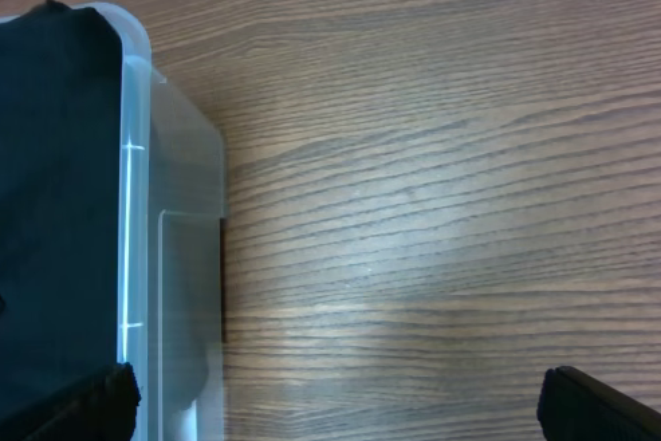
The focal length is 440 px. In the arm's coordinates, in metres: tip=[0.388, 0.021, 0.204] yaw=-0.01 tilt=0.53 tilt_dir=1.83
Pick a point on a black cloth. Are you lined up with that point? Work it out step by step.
Black cloth: pixel (18, 78)
Where the gripper would land: (386, 301)
Gap right in the image ≈ -0.178 m
Gap up in the image ≈ 0.118 m
Image right, in the arm's axes = (cos(yaw), sin(yaw)) = (cos(-0.01), sin(-0.01)) = (1.000, -0.010)
Image up, in the arm's axes = (-sin(yaw), cos(yaw)) = (0.010, 1.000)
Move = gap right × image right + gap up × image up = -0.178 × (1.000, -0.010) + 0.118 × (0.010, 1.000) = (-0.177, 0.120) m
New position = tip + move = (0.388, 0.021) + (-0.177, 0.120) = (0.211, 0.141) m
Length of the move = √((-0.177)² + 0.120²) = 0.214 m
Lined up (within 0.02 m)? 0.214 ≥ 0.02, so no
